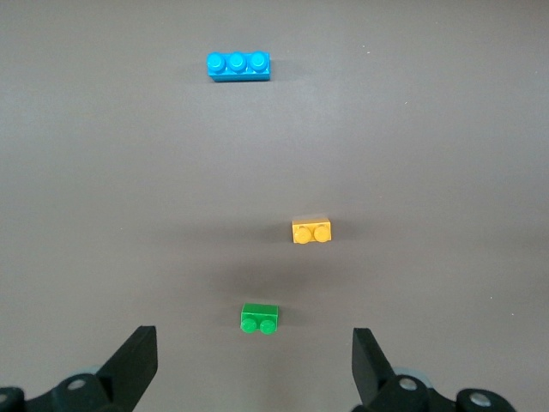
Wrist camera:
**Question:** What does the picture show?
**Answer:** Three colourful toy bricks lie on a plain grey surface, with two black gripper fingers at the bottom edge.

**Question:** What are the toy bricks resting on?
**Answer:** The toy bricks are on a plain grey surface.

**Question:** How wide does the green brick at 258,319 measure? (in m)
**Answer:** About 0.065 m.

